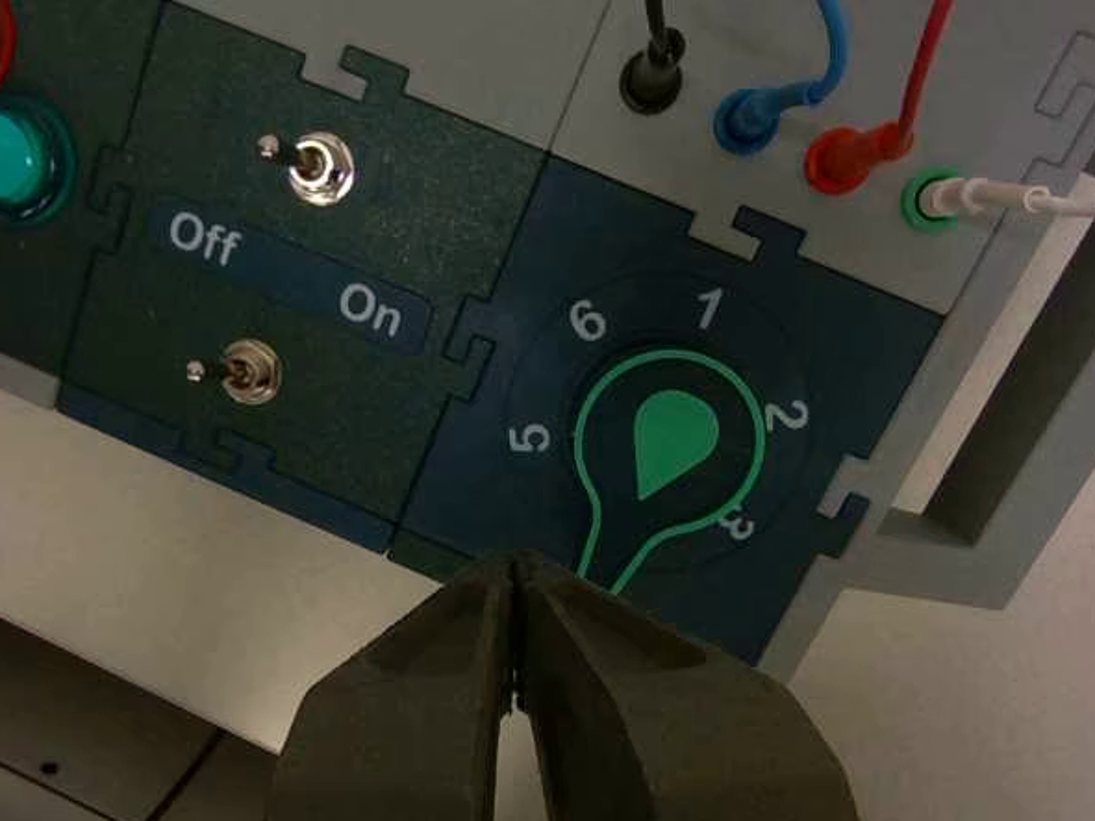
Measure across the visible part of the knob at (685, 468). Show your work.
True size ≈ 4.0 cm
Edges: (578, 473), (761, 465)
Size in the image = √((761 − 578)² + (473 − 465)²) = 183 px
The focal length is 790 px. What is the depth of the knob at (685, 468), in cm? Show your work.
Depth = focal length × true size ÷ size in the image = 790 × 4.0 ÷ 183 = 17.3 cm
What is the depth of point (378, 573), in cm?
30.8
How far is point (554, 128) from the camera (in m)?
0.18
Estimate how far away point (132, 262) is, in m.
0.20
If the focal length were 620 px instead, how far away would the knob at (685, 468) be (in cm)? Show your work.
Depth = focal length × true size ÷ size in the image = 620 × 4.0 ÷ 183 = 13.6 cm
